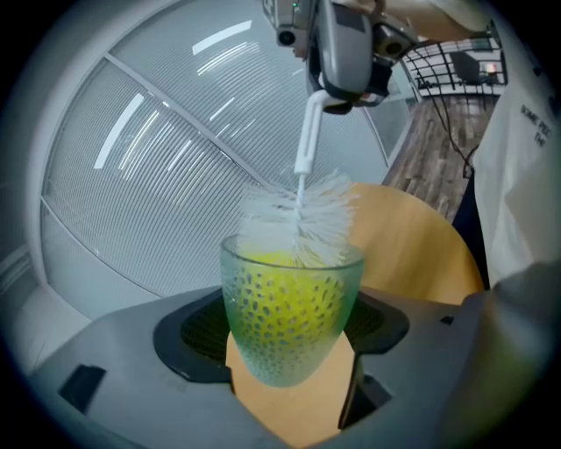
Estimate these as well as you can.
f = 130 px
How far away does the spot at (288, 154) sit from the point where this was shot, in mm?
approx. 713 millimeters

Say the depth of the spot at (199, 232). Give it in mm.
approx. 663 millimeters

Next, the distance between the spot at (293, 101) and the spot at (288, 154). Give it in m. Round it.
approx. 0.33 meters

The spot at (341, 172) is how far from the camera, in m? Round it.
approx. 0.88 meters

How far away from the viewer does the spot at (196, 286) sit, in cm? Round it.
approx. 74 centimeters

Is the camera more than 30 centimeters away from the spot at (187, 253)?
yes

